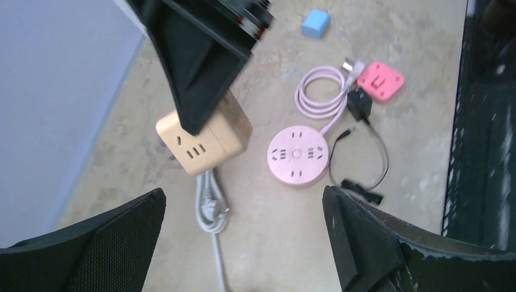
> If the pink plug at (380,80) were picked up and set down at the round pink socket at (298,151), which way would it have moved across the image: left or right?
Left.
> Would moving the gripper ahead by 100 millimetres carry its fingertips past the round pink socket at (298,151)?
Nope.
> In the displayed image, does the pink plug at (380,80) lie down or up relative to the round pink socket at (298,151)?
Up.
